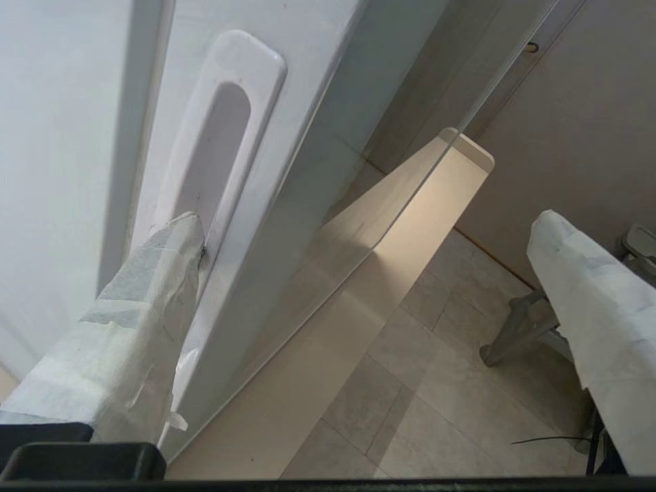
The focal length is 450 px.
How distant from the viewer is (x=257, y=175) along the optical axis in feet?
0.384

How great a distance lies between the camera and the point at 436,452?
1.627 meters

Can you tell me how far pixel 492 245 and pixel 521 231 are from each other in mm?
183

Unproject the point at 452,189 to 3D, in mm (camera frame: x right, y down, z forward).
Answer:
(225, -102, 815)

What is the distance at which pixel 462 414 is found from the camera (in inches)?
70.23

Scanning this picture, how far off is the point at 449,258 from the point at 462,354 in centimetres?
56.9

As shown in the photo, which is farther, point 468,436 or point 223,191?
point 468,436

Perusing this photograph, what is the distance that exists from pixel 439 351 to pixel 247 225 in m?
1.934

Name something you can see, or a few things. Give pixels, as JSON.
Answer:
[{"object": "white recessed handle", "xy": [216, 143]}]

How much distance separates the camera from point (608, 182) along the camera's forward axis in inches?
81.25

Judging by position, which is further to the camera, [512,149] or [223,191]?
[512,149]

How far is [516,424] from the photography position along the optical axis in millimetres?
1891

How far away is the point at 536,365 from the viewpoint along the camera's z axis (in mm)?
2180

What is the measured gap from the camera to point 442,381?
1838mm

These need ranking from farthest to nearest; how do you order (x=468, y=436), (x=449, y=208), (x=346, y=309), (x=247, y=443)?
(x=468, y=436), (x=449, y=208), (x=346, y=309), (x=247, y=443)

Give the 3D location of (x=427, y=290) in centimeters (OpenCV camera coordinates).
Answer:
(47.5, 21.5, 213.7)

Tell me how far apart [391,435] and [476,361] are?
0.639 meters

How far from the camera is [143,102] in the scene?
12.9 centimetres
